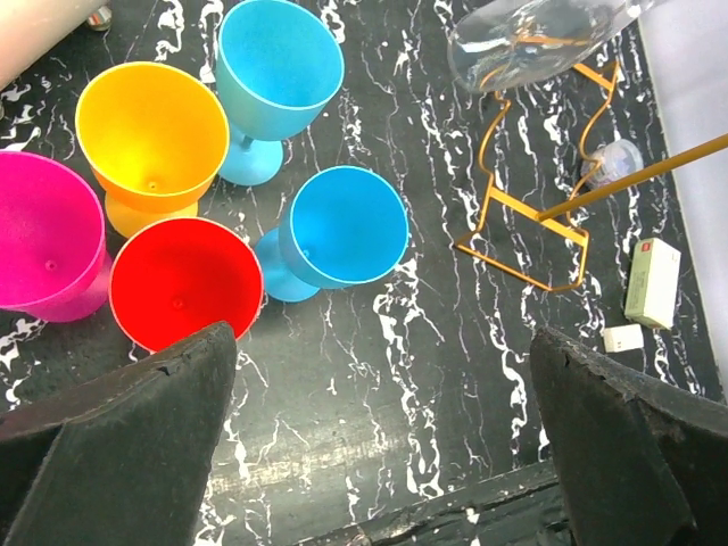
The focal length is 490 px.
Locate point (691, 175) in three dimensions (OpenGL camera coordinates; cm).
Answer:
(51.5, 15.3, -74.2)

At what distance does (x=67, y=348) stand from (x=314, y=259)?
0.210m

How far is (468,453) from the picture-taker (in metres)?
0.523

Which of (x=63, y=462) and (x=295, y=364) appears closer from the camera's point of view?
(x=63, y=462)

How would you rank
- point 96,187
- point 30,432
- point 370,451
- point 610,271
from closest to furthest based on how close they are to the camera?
point 30,432, point 96,187, point 370,451, point 610,271

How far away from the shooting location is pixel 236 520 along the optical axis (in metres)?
0.428

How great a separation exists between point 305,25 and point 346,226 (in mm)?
151

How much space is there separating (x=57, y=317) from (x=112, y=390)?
0.338 meters

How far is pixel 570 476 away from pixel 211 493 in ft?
1.261

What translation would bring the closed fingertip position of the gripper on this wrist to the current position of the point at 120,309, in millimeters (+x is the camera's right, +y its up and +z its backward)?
(-142, -2, -132)

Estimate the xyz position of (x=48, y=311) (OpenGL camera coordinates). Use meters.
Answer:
(-0.201, -0.024, -0.321)

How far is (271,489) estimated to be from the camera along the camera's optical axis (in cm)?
44.3

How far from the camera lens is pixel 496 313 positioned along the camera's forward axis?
0.568 meters

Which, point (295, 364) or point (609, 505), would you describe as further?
point (295, 364)

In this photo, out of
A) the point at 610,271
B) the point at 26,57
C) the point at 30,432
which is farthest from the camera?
the point at 610,271

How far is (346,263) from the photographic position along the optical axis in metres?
0.406

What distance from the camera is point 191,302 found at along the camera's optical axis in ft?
1.324

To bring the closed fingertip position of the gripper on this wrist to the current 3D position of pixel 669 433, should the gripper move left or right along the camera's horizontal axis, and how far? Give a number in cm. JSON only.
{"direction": "right", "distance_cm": 4.3}

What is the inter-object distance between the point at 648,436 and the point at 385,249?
0.955 feet

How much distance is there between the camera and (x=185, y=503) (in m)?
0.115

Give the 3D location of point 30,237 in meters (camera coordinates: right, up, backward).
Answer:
(-0.226, 0.024, -0.342)

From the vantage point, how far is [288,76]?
1.299 feet

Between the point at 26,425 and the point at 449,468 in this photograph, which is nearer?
the point at 26,425

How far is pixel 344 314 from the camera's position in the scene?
0.497 meters

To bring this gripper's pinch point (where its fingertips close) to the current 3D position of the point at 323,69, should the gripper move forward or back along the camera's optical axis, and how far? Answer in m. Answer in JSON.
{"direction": "forward", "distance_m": 0.220}

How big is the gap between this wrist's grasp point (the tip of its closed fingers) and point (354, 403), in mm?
354

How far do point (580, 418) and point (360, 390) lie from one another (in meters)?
0.394
